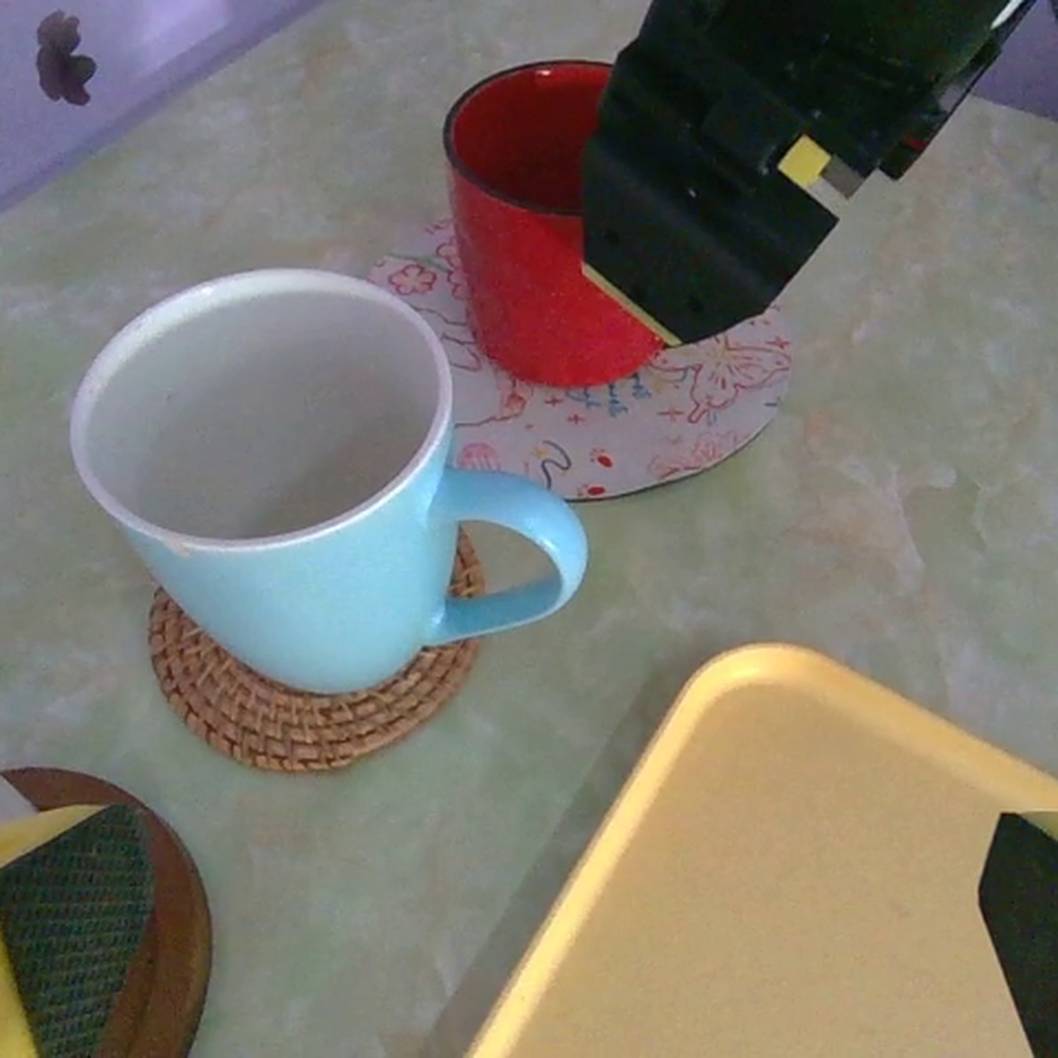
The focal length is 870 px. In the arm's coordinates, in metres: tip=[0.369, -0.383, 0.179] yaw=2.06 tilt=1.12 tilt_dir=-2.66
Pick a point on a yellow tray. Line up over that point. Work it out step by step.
Yellow tray: at (838, 880)
Spot straight below the gripper: (553, 989)
Error right in the image: about 0.079 m
Error up in the image: about 0.028 m
Image right, in the arm's axes = (cos(yaw), sin(yaw)) = (cos(2.06), sin(2.06)) = (-0.470, 0.883)
Image up, in the arm's axes = (-sin(yaw), cos(yaw)) = (-0.883, -0.470)
Move = error right * image right + error up * image up = 0.079 * (-0.470, 0.883) + 0.028 * (-0.883, -0.470) = (-0.062, 0.057) m
New position = tip + move = (0.369, -0.383) + (-0.062, 0.057) = (0.307, -0.326) m
Distance to move = sqrt((-0.062)^2 + 0.057^2) = 0.084 m
Lined up before the move (within 0.02 m)? 0.084 >= 0.02, so no
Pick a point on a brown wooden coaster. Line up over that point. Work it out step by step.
Brown wooden coaster: at (166, 946)
Spot straight below the gripper: (553, 989)
Error right in the image: about -0.101 m
Error up in the image: about 0.006 m
Image right, in the arm's axes = (cos(yaw), sin(yaw)) = (cos(2.06), sin(2.06)) = (-0.470, 0.883)
Image up, in the arm's axes = (-sin(yaw), cos(yaw)) = (-0.883, -0.470)
Move = error right * image right + error up * image up = -0.101 * (-0.470, 0.883) + 0.006 * (-0.883, -0.470) = (0.042, -0.092) m
New position = tip + move = (0.369, -0.383) + (0.042, -0.092) = (0.411, -0.475) m
Distance to move = sqrt(0.042^2 + (-0.092)^2) = 0.101 m
Lined up before the move (within 0.02 m)? 0.101 >= 0.02, so no
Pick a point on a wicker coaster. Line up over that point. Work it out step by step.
Wicker coaster: at (320, 706)
Spot straight below the gripper: (553, 989)
Error right in the image: about -0.072 m
Error up in the image: about 0.075 m
Image right, in the arm's axes = (cos(yaw), sin(yaw)) = (cos(2.06), sin(2.06)) = (-0.470, 0.883)
Image up, in the arm's axes = (-sin(yaw), cos(yaw)) = (-0.883, -0.470)
Move = error right * image right + error up * image up = -0.072 * (-0.470, 0.883) + 0.075 * (-0.883, -0.470) = (-0.032, -0.099) m
New position = tip + move = (0.369, -0.383) + (-0.032, -0.099) = (0.337, -0.482) m
Distance to move = sqrt((-0.032)^2 + (-0.099)^2) = 0.104 m
Lined up before the move (within 0.02 m)? 0.104 >= 0.02, so no
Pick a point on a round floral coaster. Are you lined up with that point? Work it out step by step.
Round floral coaster: at (704, 397)
Spot straight below the gripper: (553, 989)
Error right in the image: about 0.055 m
Error up in the image: about 0.206 m
Image right, in the arm's axes = (cos(yaw), sin(yaw)) = (cos(2.06), sin(2.06)) = (-0.470, 0.883)
Image up, in the arm's axes = (-sin(yaw), cos(yaw)) = (-0.883, -0.470)
Move = error right * image right + error up * image up = 0.055 * (-0.470, 0.883) + 0.206 * (-0.883, -0.470) = (-0.208, -0.048) m
New position = tip + move = (0.369, -0.383) + (-0.208, -0.048) = (0.161, -0.431) m
Distance to move = sqrt((-0.208)^2 + (-0.048)^2) = 0.213 m
Lined up (within 0.02 m)? 0.213 >= 0.02, so no
